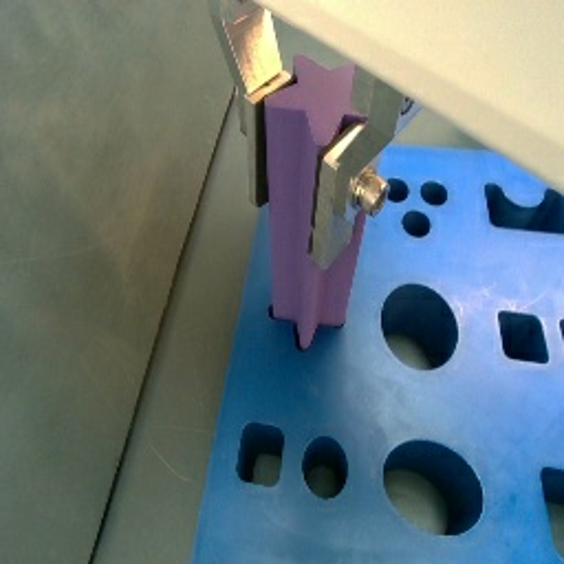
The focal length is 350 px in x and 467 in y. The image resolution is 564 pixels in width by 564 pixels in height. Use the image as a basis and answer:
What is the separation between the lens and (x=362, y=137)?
10.7cm

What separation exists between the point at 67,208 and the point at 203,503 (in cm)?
17.6

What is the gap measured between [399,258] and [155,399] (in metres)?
0.187

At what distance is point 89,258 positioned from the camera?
241 mm

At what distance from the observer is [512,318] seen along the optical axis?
0.666 feet

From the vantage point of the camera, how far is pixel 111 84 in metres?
0.283

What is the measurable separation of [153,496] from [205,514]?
0.073 metres

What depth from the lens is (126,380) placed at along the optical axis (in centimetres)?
24.1

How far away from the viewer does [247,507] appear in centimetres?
16.9

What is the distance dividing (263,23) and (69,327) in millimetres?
186

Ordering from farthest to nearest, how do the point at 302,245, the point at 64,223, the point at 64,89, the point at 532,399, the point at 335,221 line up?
the point at 64,89 > the point at 64,223 > the point at 532,399 > the point at 302,245 > the point at 335,221

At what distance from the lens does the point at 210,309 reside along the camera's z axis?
28.1cm

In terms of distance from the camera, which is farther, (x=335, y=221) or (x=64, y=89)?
(x=64, y=89)

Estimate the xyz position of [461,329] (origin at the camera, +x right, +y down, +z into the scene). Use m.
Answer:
(0.108, 0.020, 0.199)

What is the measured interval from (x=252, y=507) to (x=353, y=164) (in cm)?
13.1

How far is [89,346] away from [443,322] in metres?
0.230

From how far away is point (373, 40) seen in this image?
72mm

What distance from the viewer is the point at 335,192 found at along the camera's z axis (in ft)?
0.384

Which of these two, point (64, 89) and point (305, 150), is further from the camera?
point (64, 89)

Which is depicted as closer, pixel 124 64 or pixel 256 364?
pixel 256 364

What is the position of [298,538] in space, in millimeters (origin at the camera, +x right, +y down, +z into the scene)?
(11, 90, 161)

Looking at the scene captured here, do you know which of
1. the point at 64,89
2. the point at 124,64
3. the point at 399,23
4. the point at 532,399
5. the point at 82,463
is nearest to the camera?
the point at 399,23

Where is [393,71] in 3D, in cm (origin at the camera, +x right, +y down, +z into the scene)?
(2.5, -3.4, 7.2)
